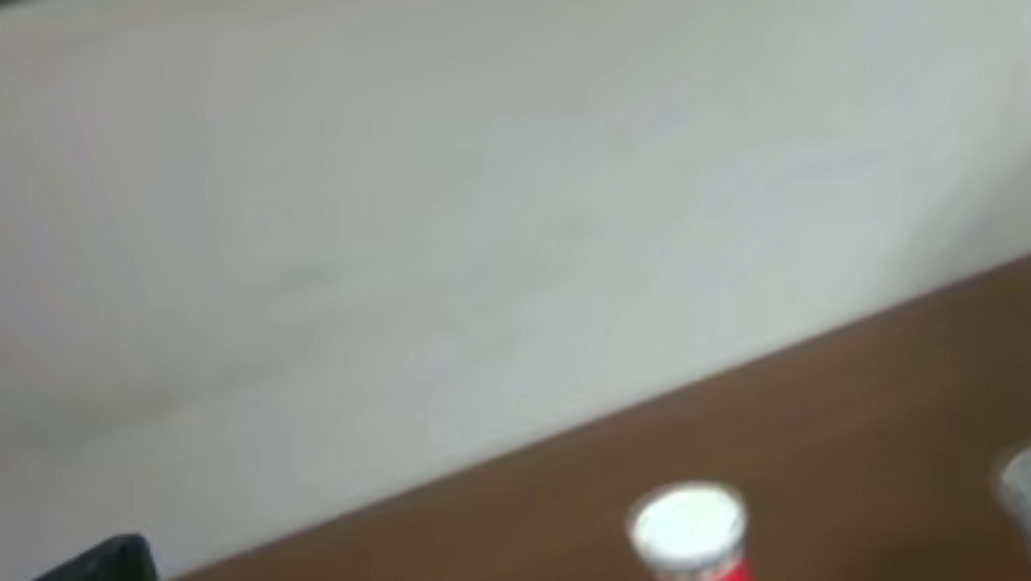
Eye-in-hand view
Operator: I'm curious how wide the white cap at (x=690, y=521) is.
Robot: 3.5 cm
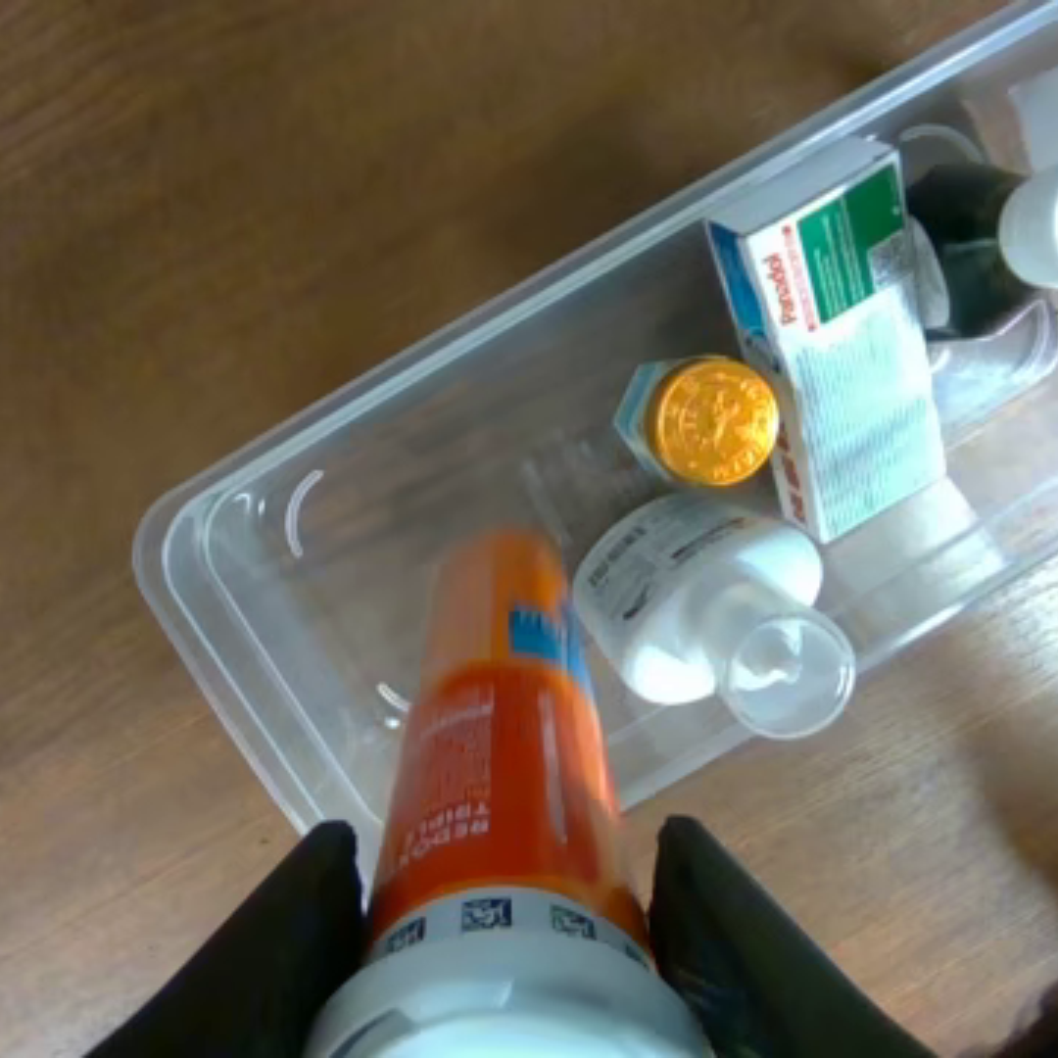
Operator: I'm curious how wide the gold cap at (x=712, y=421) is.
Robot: 3.9 cm
